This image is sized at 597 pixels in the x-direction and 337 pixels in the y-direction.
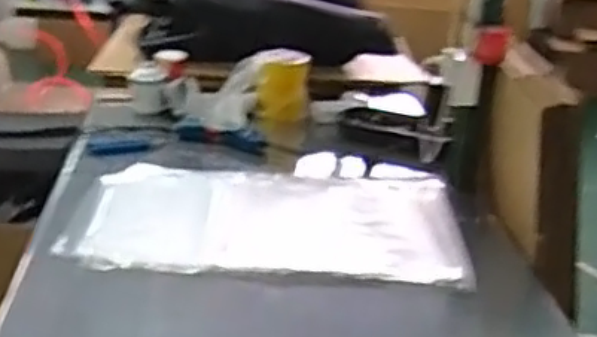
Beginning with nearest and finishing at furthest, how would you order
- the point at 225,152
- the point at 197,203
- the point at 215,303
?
the point at 215,303
the point at 197,203
the point at 225,152

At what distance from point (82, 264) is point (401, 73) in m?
1.243

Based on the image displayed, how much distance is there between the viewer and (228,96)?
188.1 centimetres

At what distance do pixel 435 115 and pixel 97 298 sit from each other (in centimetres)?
72.5

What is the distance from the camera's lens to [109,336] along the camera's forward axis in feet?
3.546

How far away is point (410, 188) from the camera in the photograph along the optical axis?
156.3 cm

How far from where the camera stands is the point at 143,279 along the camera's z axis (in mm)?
1235

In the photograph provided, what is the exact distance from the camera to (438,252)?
1.337 metres

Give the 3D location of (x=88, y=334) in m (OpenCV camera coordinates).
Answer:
(-0.268, 0.213, 1.071)

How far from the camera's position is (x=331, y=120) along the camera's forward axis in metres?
1.956

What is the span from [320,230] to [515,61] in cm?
46.6

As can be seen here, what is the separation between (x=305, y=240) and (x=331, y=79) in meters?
0.797

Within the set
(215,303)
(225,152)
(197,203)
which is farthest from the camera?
(225,152)

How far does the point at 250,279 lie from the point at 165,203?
279 mm

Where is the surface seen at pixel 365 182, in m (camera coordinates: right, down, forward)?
(0.126, 0.027, 1.613)

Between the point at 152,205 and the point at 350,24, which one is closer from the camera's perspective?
the point at 152,205

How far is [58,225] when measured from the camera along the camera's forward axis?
4.483 feet

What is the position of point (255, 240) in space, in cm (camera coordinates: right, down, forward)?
(-6.7, 11.3, 132.0)

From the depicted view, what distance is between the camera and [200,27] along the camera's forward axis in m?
2.037

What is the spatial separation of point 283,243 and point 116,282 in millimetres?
267

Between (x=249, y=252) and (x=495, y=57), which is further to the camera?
(x=495, y=57)

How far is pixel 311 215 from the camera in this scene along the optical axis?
57.23 inches

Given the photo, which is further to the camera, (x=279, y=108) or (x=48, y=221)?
(x=279, y=108)
